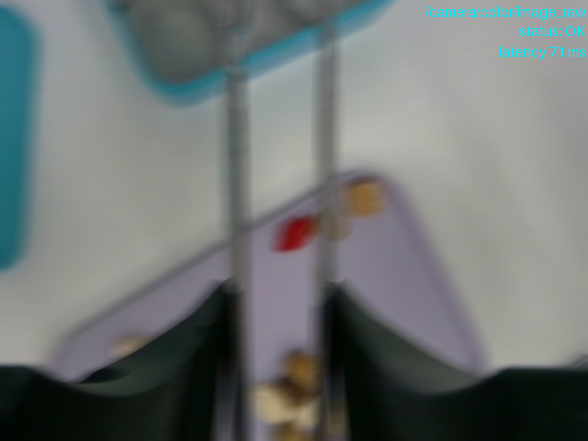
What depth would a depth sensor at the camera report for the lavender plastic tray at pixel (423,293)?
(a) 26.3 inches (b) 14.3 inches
b
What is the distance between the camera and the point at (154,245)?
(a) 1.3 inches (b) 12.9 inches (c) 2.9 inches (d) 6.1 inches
b
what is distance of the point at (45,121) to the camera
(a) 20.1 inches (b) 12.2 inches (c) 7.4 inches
b
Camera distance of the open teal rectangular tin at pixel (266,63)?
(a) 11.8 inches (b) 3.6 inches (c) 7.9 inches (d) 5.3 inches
a
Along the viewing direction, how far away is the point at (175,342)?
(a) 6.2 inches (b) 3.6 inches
b
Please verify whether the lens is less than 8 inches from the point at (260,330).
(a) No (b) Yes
a
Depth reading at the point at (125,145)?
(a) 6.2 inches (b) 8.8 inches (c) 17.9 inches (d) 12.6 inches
d
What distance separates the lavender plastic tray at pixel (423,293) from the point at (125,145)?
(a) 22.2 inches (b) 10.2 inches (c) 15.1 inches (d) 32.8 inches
b
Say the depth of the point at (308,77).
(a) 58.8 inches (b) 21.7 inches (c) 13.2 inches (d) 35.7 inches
c
